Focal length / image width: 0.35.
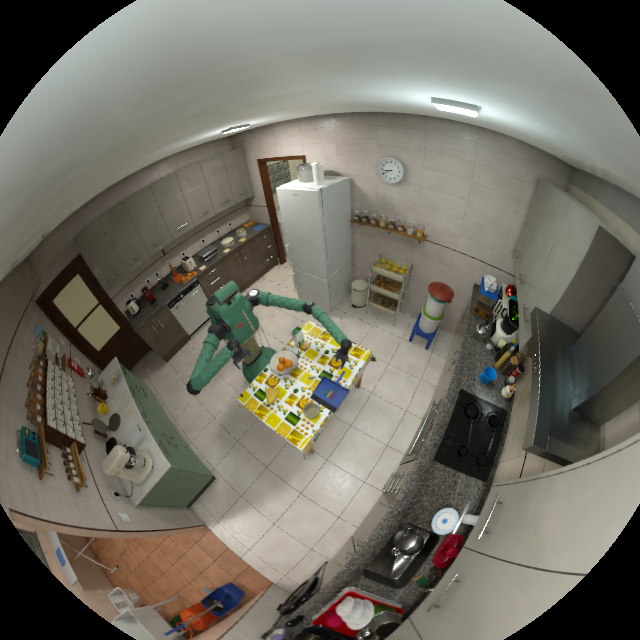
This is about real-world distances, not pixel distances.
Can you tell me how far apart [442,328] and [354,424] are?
190.4 cm

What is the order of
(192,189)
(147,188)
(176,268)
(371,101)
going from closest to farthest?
(371,101) < (147,188) < (192,189) < (176,268)

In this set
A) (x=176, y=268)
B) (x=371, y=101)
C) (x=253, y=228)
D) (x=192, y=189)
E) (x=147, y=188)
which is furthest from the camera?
(x=253, y=228)

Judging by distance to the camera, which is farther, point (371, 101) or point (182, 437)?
point (182, 437)

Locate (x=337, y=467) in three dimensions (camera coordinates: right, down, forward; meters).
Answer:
(0.180, 1.517, 1.937)

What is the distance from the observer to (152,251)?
2.336 metres

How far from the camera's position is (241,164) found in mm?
2831

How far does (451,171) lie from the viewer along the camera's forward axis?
155.6 cm

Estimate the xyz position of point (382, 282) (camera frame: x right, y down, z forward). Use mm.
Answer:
(867, -520, 2973)

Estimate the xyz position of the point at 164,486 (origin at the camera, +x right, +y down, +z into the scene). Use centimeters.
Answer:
(-136.0, 145.6, 121.2)

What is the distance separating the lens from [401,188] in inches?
79.54

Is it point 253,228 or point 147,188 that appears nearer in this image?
point 147,188

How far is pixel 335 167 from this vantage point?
89.39 inches

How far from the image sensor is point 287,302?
75.13 inches

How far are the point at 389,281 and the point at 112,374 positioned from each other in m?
3.853

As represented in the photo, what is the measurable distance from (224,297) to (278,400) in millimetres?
942

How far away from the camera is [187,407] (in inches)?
97.11

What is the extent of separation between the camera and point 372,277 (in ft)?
10.491

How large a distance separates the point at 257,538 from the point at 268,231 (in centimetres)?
447.1

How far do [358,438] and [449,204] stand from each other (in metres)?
2.650

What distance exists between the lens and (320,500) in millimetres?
1710

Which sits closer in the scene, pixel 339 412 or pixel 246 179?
pixel 339 412

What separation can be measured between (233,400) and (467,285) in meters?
3.236
